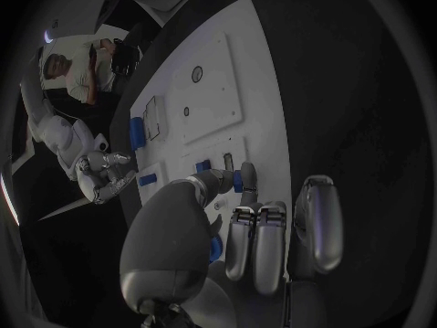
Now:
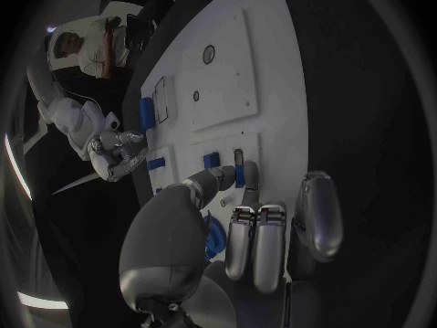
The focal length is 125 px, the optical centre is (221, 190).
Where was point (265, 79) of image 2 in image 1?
[247, 91]
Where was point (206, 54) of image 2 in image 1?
[195, 74]
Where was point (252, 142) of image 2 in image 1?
[239, 145]
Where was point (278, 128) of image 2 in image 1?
[261, 130]
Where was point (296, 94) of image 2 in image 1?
[273, 100]
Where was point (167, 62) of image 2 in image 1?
[157, 83]
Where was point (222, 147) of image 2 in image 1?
[212, 154]
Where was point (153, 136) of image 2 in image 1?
[144, 154]
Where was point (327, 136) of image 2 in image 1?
[303, 130]
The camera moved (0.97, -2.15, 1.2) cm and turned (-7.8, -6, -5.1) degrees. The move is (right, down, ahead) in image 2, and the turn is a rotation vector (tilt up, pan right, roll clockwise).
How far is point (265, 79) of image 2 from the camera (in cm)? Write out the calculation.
In image 1: (247, 91)
Lens distortion: too large to triangulate
Estimated depth ≈ 11.5 cm
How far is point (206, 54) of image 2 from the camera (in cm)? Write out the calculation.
In image 1: (195, 74)
Lens distortion: too large to triangulate
Estimated depth ≈ 13.8 cm
